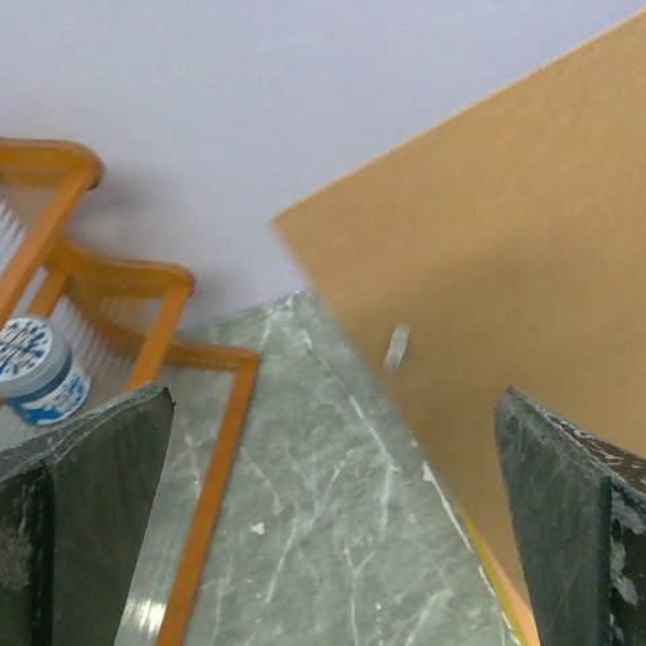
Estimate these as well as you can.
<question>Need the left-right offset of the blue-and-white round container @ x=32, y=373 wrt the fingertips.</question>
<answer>Left 0.236 metres.</answer>
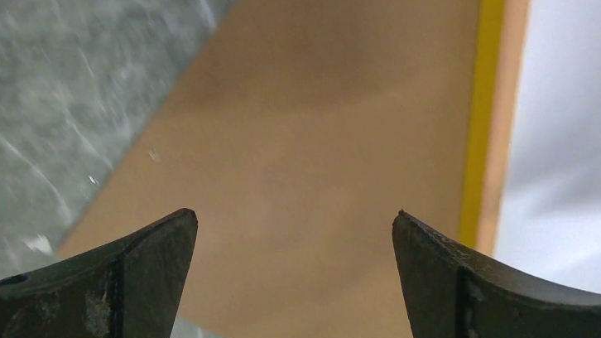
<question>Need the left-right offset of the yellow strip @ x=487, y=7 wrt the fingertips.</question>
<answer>Right 0.105 metres.</answer>
